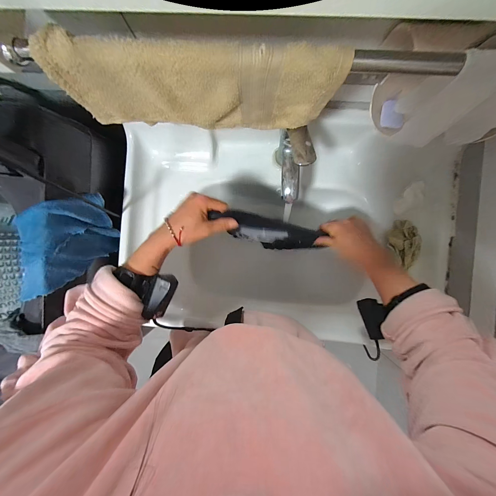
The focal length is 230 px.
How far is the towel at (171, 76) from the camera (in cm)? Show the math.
Edges: (30, 56), (346, 77)
True size ≈ 40.6 cm
Size in the image = √((346 − 30)² + (77 − 56)²) = 317 px
Distance from the camera = focal length × true size ÷ size in the image = 230 × 40.6 ÷ 317 = 29.5 cm
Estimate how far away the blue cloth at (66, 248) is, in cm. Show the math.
Edges: (21, 279), (119, 231)
True size ≈ 21.3 cm
Size in the image = √((119 − 21)² + (279 − 231)²) = 109 px
Distance from the camera = focal length × true size ÷ size in the image = 230 × 21.3 ÷ 109 = 44.9 cm
